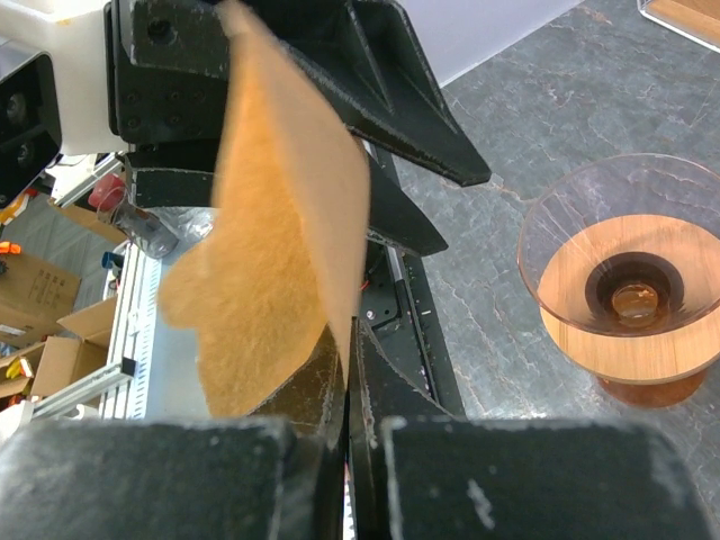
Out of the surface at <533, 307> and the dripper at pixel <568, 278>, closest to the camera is the dripper at pixel <568, 278>.
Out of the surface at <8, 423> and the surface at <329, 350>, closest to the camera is the surface at <329, 350>.
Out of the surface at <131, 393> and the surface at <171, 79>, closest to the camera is the surface at <171, 79>.
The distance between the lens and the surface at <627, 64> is 57.4 centimeters.
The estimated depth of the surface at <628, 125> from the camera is 53.9 centimeters.
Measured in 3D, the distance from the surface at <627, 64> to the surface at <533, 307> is 32.3 centimeters.
